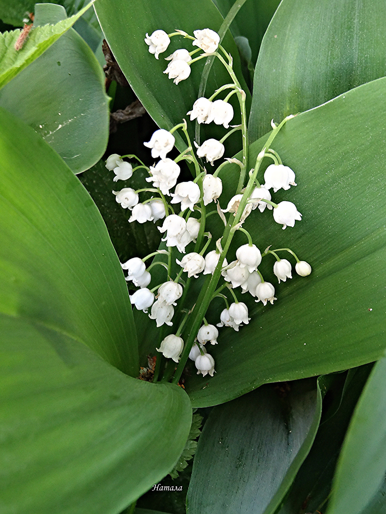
please estimate depth for the green flower stem @ x=216, y=275
(in meters) 0.134 m
how far away is the drooping flower bell @ x=164, y=175 from the camera in this shot
(in meters) 0.134 m
